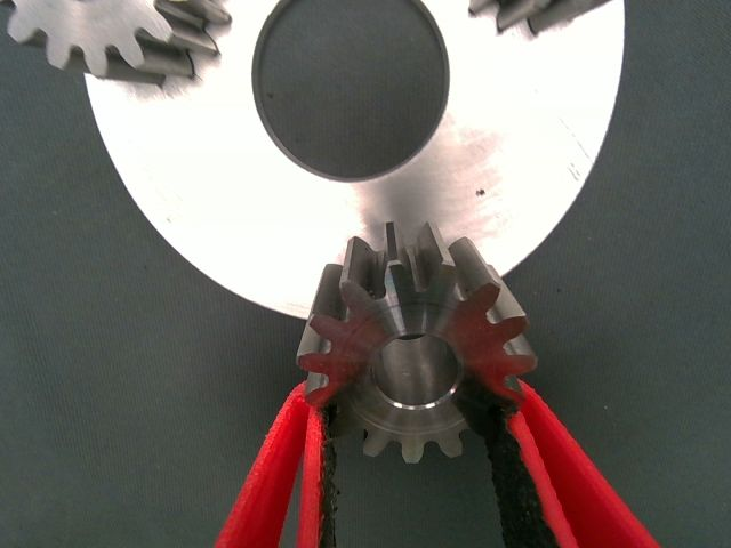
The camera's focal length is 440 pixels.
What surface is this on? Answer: The things are on a dark, finely textured surface.
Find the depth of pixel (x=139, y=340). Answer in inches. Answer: 5.8 inches
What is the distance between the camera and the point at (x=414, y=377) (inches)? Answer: 3.3 inches
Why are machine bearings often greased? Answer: Grease reduces friction and wear between the moving parts and helps keep out dirt and moisture.
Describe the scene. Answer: A gripper with red fingers holds a metal gear by its sides. Behind it lies a round silver plate with a large hole in the middle. Parts of other toothed metal pieces show at the top corners.
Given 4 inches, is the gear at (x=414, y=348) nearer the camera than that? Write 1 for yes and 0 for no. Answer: 1
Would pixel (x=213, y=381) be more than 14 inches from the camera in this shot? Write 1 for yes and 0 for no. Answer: 0
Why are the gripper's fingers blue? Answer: The gripper's fingers aren't blue; they are red, with black on their inner sides.
